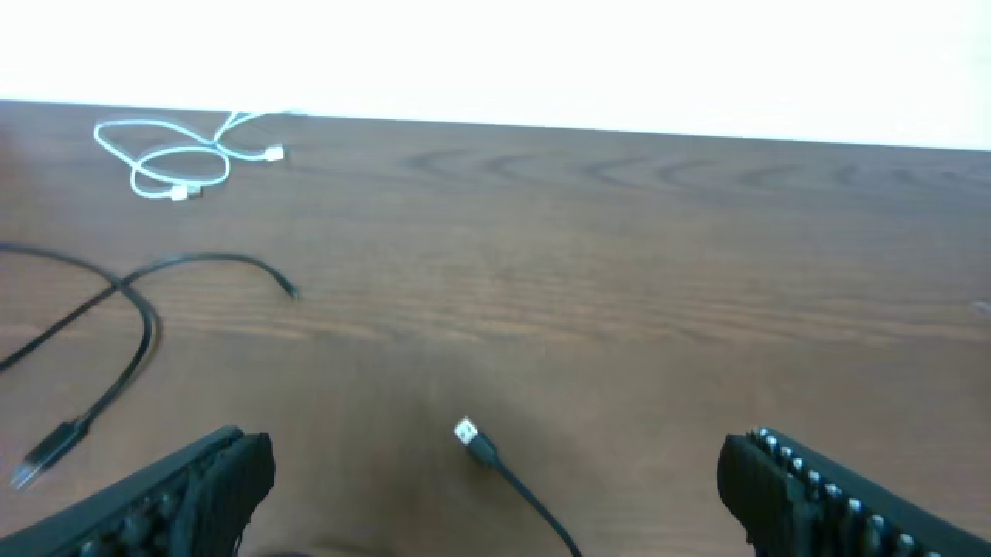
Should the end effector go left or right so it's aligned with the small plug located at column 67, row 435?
left
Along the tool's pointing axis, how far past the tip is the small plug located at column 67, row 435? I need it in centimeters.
16.6 centimeters
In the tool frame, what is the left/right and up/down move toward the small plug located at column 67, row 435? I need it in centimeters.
left: 27.2 centimeters; down: 15.4 centimeters
